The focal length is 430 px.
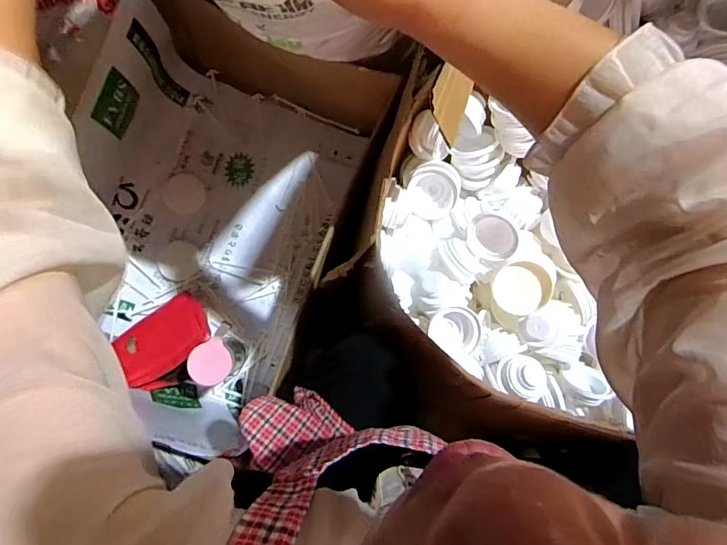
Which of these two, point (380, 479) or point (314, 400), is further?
point (314, 400)

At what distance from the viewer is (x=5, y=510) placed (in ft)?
0.560

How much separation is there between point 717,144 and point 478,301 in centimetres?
51.4

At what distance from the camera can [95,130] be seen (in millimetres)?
759

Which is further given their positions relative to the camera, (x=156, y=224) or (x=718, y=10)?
(x=156, y=224)

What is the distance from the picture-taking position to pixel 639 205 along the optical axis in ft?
0.764

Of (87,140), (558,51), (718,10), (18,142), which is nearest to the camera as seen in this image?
(558,51)

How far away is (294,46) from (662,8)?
51.6cm

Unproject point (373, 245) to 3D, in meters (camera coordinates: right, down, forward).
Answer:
(0.013, -0.034, 0.537)

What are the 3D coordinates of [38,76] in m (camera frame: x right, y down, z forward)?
(-0.210, -0.127, 0.277)

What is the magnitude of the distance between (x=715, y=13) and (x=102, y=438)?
83.7 cm

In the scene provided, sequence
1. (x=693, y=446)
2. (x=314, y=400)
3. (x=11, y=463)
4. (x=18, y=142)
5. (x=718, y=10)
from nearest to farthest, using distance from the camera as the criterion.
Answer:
(x=11, y=463), (x=693, y=446), (x=18, y=142), (x=314, y=400), (x=718, y=10)

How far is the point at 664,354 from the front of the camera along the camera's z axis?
0.736 ft

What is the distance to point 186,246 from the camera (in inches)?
33.96

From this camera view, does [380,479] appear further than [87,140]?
No

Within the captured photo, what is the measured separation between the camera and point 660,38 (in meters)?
0.234

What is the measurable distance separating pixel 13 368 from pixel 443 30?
29.6 centimetres

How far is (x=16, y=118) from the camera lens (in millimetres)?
260

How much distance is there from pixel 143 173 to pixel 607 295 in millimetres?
840

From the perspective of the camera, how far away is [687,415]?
21.2 cm

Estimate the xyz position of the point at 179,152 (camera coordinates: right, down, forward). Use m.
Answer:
(-0.373, -0.245, 0.871)

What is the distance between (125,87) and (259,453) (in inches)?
23.94

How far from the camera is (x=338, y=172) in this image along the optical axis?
919 millimetres
